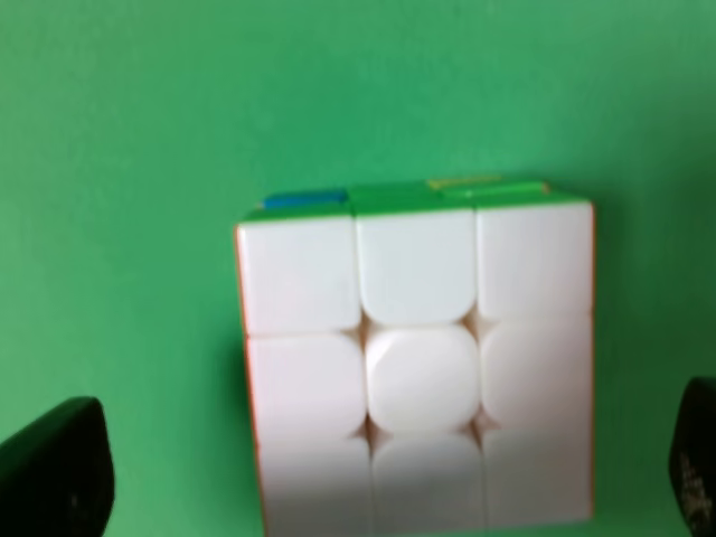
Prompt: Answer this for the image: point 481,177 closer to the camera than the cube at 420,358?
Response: No.

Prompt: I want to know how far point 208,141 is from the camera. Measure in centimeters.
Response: 16.5

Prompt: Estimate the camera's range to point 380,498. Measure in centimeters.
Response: 12.4

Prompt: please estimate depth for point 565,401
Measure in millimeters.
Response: 122

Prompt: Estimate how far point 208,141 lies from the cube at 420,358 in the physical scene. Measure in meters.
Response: 0.079

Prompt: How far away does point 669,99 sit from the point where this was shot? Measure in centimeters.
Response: 16.7

